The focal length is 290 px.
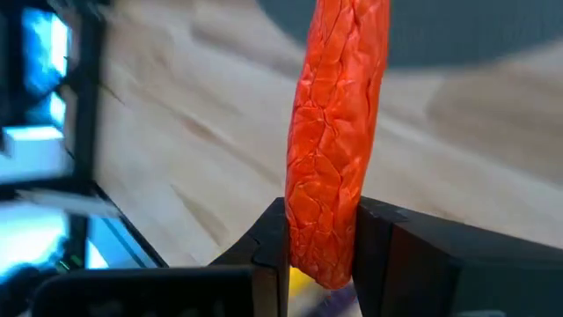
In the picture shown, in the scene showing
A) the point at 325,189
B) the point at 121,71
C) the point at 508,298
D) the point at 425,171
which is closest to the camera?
the point at 508,298

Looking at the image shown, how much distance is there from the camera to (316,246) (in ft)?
0.28

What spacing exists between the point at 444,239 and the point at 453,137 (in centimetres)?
16.6

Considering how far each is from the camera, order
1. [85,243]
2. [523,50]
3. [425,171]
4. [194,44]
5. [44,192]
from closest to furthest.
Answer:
[523,50] < [425,171] < [194,44] < [44,192] < [85,243]

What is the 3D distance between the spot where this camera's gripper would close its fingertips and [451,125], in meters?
0.14

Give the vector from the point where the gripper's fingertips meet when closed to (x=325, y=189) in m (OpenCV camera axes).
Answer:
(0.001, -0.010, -0.026)

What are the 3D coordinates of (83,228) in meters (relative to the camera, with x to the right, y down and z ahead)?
(-0.448, 0.152, 0.620)

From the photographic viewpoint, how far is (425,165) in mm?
203

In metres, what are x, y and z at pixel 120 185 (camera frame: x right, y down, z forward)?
(-0.287, 0.045, 0.490)

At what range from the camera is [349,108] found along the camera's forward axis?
8.0cm

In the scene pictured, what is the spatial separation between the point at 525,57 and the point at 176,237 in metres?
0.42

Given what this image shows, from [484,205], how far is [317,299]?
16.6 cm

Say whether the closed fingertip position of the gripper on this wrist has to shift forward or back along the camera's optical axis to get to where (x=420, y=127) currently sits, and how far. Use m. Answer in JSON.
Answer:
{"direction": "forward", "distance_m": 0.093}

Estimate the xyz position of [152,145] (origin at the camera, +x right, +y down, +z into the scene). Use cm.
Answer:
(-19.6, -2.0, 41.5)

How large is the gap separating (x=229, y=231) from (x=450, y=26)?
0.937ft

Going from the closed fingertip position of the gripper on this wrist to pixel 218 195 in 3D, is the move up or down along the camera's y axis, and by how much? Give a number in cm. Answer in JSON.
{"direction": "down", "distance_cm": 2.5}

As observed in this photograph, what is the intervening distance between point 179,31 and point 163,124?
0.409 feet

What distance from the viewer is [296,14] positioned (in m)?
0.25

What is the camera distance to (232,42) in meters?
0.30

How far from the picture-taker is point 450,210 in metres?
0.20

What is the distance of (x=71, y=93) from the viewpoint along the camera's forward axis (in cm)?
50.4

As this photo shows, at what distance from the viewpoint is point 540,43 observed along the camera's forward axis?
0.16 m

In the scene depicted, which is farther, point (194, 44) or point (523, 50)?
point (194, 44)

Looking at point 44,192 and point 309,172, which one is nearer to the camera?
point 309,172

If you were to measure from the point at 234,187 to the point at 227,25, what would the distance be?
0.18m

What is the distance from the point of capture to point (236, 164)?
31.5 cm
